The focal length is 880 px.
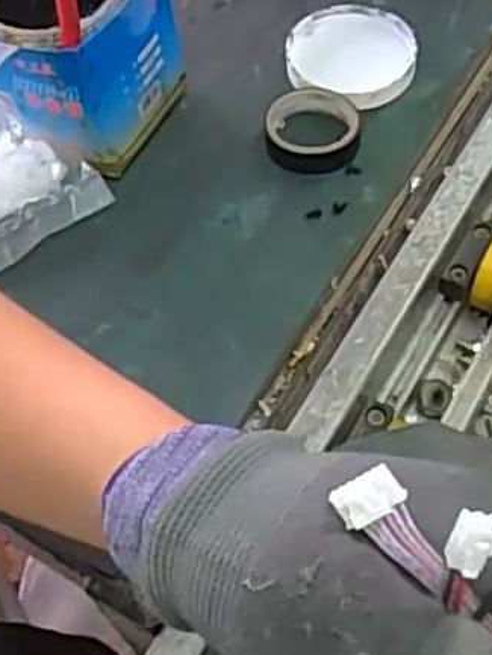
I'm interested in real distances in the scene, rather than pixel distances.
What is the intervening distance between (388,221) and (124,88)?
0.175 meters

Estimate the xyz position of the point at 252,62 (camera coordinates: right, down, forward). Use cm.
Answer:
(0.4, -18.4, 60.2)

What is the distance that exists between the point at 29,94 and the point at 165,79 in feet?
0.296

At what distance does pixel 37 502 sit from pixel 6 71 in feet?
0.954

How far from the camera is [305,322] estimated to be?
490mm

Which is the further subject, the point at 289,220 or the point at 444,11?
the point at 444,11

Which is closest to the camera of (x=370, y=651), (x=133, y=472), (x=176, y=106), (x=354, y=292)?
(x=370, y=651)

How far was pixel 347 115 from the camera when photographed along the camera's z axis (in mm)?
558

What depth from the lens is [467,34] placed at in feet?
1.954

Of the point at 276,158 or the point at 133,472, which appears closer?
the point at 133,472

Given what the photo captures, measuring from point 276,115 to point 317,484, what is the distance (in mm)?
376

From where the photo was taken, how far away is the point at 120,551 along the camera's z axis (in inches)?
10.17

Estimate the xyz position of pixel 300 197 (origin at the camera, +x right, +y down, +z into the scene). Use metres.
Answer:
(0.034, -0.080, 0.534)

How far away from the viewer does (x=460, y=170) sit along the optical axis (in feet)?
1.743

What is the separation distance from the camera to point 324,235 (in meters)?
0.519

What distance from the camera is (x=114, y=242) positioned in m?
0.533

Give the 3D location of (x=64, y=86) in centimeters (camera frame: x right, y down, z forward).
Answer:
(-10.0, -13.3, 48.7)

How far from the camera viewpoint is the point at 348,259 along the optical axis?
510mm

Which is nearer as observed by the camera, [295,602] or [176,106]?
[295,602]

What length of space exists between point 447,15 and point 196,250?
256 mm

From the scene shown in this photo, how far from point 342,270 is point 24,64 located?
0.211 metres

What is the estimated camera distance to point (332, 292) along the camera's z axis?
500mm

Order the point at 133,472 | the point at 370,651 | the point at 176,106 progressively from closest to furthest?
the point at 370,651
the point at 133,472
the point at 176,106
